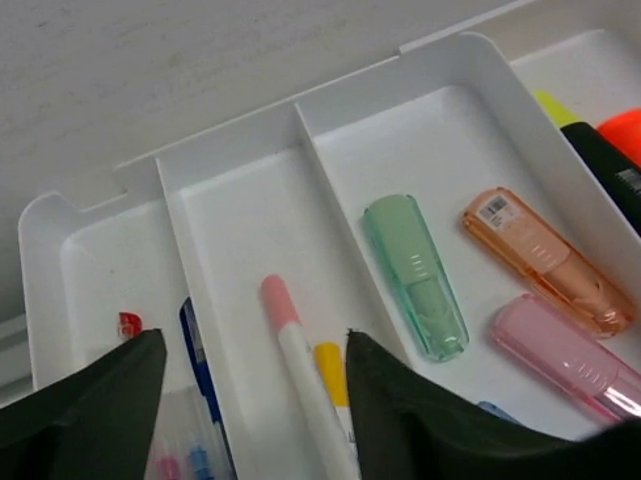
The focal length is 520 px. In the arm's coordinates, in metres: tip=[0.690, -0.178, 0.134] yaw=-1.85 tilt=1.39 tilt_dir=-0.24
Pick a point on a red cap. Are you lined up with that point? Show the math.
Red cap: at (631, 131)
Spot straight below the gripper: (302, 424)
Error right in the image ≈ 0.168 m
Error up in the image ≈ 0.124 m
Image right, in the arm's axes = (cos(yaw), sin(yaw)) = (cos(-1.85), sin(-1.85)) = (-0.276, -0.961)
Image up, in the arm's axes = (-sin(yaw), cos(yaw)) = (0.961, -0.276)
Move = error right × image right + error up × image up = 0.168 × (-0.276, -0.961) + 0.124 × (0.961, -0.276) = (0.073, -0.196) m
New position = tip + move = (0.690, -0.178) + (0.073, -0.196) = (0.763, -0.374) m
Distance to move = √(0.073² + (-0.196)²) = 0.209 m
Lined up (within 0.02 m)? 0.209 ≥ 0.02, so no
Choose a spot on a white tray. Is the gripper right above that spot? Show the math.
White tray: at (264, 194)
Spot straight below the gripper: (302, 424)
Error right in the image ≈ -0.015 m
Error up in the image ≈ 0.126 m
Image right, in the arm's axes = (cos(yaw), sin(yaw)) = (cos(-1.85), sin(-1.85)) = (-0.276, -0.961)
Image up, in the arm's axes = (-sin(yaw), cos(yaw)) = (0.961, -0.276)
Move = error right × image right + error up × image up = -0.015 × (-0.276, -0.961) + 0.126 × (0.961, -0.276) = (0.125, -0.020) m
New position = tip + move = (0.690, -0.178) + (0.125, -0.020) = (0.815, -0.198) m
Distance to move = √(0.125² + (-0.020)²) = 0.127 m
Lined up (within 0.02 m)? 0.127 ≥ 0.02, so no
